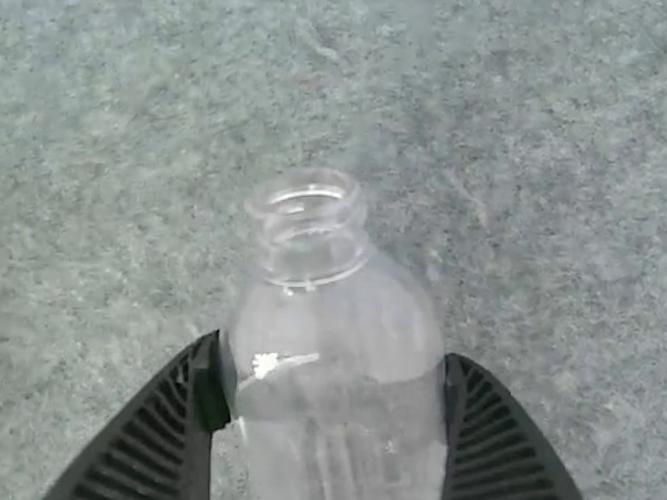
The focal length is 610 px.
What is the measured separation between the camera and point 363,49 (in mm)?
280

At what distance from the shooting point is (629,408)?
0.239 m

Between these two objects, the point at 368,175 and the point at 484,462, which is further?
the point at 368,175

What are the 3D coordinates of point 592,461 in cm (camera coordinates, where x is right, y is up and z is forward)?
(10.0, -8.2, 23.5)

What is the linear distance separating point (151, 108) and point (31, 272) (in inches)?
3.51

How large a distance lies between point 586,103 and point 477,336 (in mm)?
113

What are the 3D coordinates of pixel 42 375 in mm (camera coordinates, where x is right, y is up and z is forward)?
(-122, -53, 257)

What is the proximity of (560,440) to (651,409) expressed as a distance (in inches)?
1.48

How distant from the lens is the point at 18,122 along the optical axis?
28.3cm

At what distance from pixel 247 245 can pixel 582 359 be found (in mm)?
145

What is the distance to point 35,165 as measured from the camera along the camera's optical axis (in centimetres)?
27.8

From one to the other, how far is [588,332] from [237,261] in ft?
0.485

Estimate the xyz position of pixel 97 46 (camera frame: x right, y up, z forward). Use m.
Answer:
(-0.110, 0.094, 0.289)

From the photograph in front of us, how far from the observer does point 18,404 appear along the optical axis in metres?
0.255

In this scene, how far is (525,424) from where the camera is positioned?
105 millimetres

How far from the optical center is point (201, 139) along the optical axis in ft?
0.902

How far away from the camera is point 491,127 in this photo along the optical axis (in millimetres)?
268

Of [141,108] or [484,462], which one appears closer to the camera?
[484,462]

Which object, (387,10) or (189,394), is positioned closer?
(189,394)

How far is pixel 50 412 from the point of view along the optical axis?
25.4 cm

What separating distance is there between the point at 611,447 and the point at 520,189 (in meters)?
0.109
